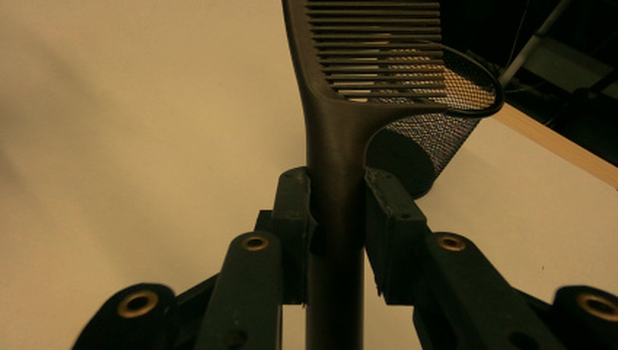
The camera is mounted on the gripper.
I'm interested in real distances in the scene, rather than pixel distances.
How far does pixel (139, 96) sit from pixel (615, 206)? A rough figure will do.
The segment joining pixel (615, 206) and pixel (139, 96) has a length of 47 cm.

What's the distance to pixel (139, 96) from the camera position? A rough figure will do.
The estimated depth of pixel (139, 96) from the camera is 29 cm.

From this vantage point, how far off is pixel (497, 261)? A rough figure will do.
Pixel (497, 261) lies at roughly 24 cm from the camera.

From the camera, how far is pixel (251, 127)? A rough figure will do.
From the lens, pixel (251, 127) is about 29 cm away.

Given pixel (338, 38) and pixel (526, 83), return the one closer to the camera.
For pixel (338, 38) versus pixel (526, 83), closer to the camera is pixel (338, 38).

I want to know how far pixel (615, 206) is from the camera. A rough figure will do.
The depth of pixel (615, 206) is 31 cm.

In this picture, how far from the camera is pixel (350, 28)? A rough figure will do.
The distance between the lens and pixel (350, 28) is 9 cm.

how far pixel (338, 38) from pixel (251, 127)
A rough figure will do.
The segment joining pixel (338, 38) and pixel (251, 127) has a length of 21 cm.

